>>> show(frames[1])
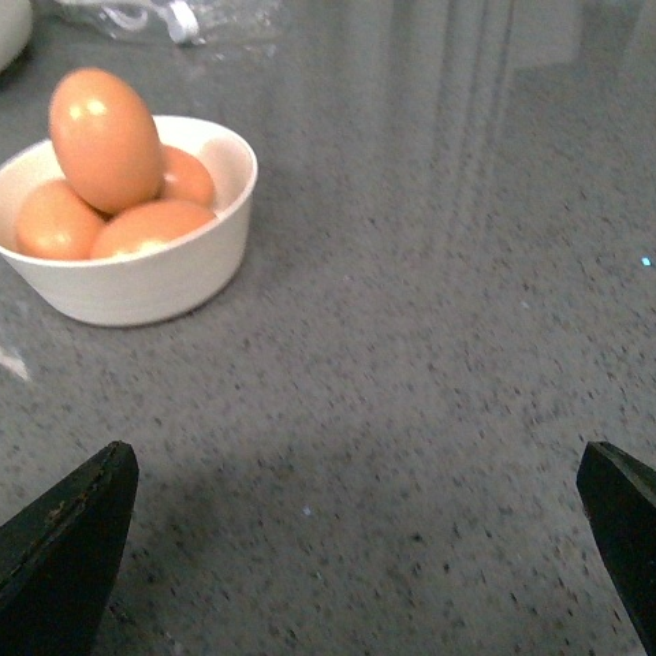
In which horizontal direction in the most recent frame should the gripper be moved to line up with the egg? Left
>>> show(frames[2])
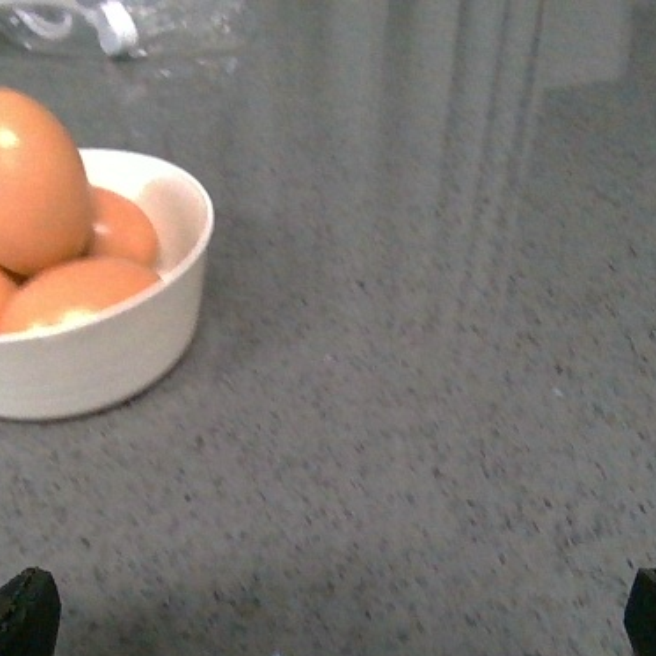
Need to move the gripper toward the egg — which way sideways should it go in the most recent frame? Left
